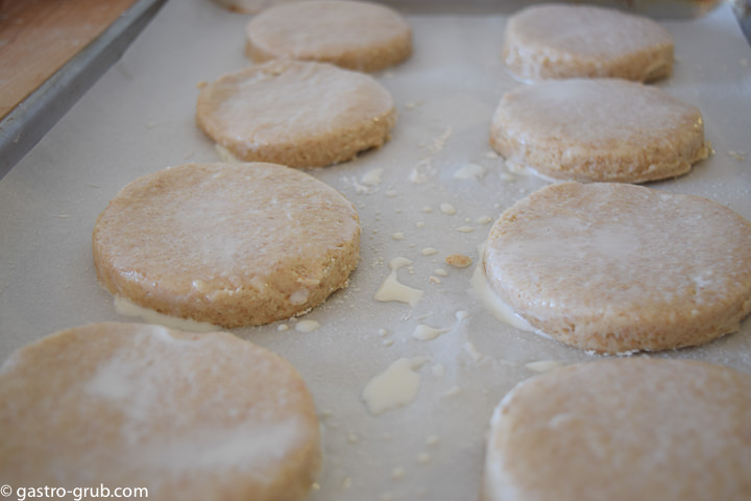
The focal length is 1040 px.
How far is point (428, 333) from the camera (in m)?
0.280
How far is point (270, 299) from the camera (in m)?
0.280
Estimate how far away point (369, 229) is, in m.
0.319
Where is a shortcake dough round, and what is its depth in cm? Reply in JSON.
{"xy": [226, 242], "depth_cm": 29.0}
